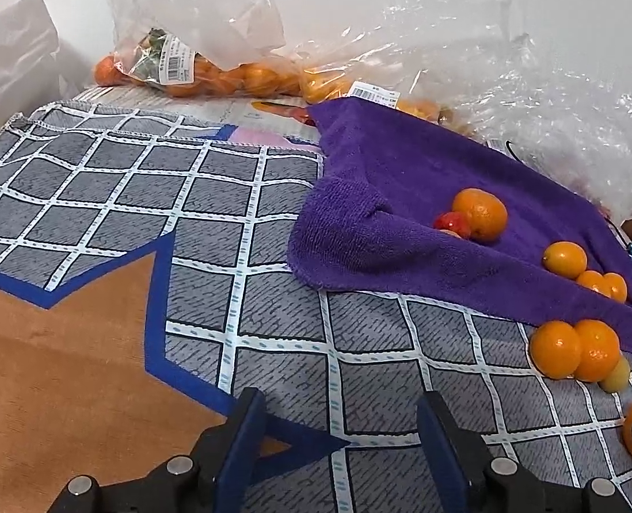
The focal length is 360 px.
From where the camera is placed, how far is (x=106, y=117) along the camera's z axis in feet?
0.791

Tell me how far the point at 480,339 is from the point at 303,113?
0.894 ft

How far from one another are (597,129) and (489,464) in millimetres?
428

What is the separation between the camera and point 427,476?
0.104 m

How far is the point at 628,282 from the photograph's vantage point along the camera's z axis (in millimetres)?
253

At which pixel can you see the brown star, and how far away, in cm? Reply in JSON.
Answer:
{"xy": [49, 358], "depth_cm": 10.2}

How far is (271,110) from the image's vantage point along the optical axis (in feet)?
1.055

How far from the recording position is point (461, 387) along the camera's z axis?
142mm

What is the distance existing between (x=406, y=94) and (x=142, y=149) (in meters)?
0.284

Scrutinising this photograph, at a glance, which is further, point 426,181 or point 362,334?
point 426,181

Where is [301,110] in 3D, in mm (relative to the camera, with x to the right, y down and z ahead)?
(-16, -152, 345)

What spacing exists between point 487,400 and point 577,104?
14.67 inches

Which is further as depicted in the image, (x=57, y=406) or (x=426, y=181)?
(x=426, y=181)

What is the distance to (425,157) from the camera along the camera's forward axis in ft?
1.038

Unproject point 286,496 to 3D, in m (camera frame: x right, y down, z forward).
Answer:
(-0.010, 0.073, 0.090)

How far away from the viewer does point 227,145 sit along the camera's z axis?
0.249 m

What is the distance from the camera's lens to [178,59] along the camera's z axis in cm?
27.4

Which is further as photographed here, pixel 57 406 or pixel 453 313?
pixel 453 313
